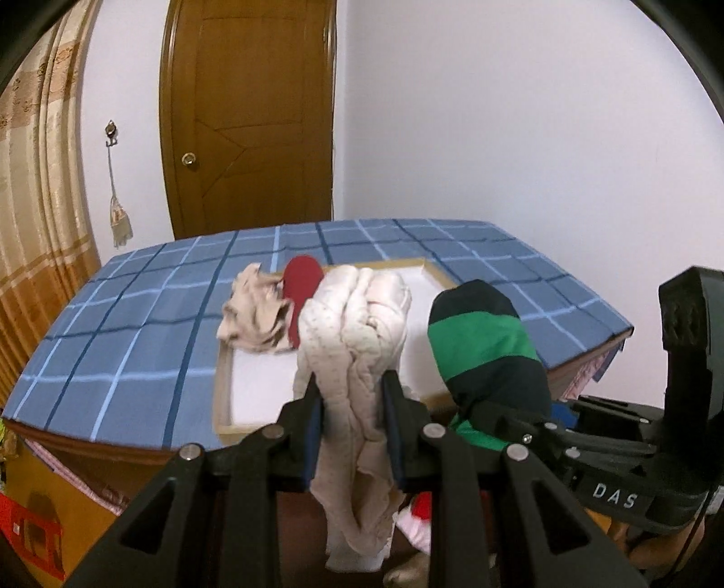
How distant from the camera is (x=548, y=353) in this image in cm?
29.9

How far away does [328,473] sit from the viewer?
0.098m

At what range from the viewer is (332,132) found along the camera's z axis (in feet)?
4.310

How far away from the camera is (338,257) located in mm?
514

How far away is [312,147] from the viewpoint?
4.264 ft

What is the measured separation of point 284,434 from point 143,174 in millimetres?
1399

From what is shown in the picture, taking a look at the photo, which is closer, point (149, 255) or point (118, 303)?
point (118, 303)

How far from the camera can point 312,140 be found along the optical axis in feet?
4.201

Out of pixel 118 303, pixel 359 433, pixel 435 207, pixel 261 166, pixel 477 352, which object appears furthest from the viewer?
pixel 261 166

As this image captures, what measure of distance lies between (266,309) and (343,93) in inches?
59.78

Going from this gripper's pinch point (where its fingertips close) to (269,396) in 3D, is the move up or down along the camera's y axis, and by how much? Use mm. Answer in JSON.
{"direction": "down", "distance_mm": 50}

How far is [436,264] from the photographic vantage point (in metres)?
0.506

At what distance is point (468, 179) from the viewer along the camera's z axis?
81.5cm

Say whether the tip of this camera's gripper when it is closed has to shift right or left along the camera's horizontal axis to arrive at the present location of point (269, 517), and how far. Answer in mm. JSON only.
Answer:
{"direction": "left", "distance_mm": 18}

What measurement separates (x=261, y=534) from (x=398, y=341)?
8.9 centimetres

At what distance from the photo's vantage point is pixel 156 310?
0.357 m

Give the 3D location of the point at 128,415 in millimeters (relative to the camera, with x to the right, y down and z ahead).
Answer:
(-241, 113, 204)

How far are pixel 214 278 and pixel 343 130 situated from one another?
132.0 cm

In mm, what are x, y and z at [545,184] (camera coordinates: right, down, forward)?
(527, -346, 574)

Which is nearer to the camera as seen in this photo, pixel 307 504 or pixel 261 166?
pixel 307 504

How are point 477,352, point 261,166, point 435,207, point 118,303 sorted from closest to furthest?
point 477,352 → point 118,303 → point 435,207 → point 261,166

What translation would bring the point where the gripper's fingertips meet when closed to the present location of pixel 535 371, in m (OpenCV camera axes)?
(0.103, 0.000, 0.001)

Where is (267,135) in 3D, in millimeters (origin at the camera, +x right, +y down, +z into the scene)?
(-435, -873, 1134)

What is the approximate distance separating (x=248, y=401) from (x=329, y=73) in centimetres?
160.5

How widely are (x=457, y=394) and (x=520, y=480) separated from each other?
9.3 cm

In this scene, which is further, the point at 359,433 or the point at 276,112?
the point at 276,112

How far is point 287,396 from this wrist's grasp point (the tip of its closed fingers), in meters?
0.147
